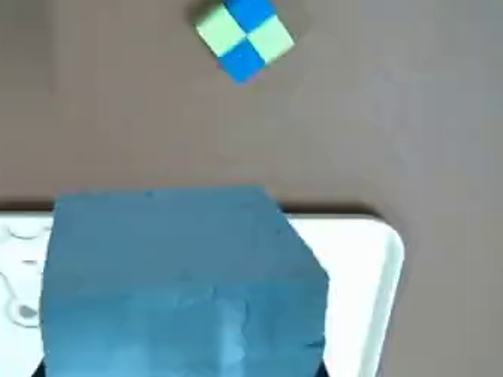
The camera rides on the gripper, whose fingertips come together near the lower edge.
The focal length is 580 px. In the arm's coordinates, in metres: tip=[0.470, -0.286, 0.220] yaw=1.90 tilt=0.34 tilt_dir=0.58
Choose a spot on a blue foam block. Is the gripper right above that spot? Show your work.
Blue foam block: at (184, 295)
Going straight down, the gripper lands at: (187, 369)
Offset right in the picture ≈ 0.000 m
Offset up in the picture ≈ 0.042 m
Picture right, in the arm's axes = (cos(yaw), sin(yaw)) = (cos(1.90), sin(1.90)) = (-0.323, 0.946)
Picture up, in the arm's axes = (-sin(yaw), cos(yaw)) = (-0.946, -0.323)
Move = offset right × picture right + offset up × picture up = 0.000 × (-0.323, 0.946) + 0.042 × (-0.946, -0.323) = (-0.040, -0.014) m
Target = tip + move = (0.470, -0.286) + (-0.040, -0.014) = (0.430, -0.300) m
Distance to move = √((-0.040)² + (-0.014)²) = 0.042 m
Lined up (within 0.02 m)? 0.042 ≥ 0.02, so no
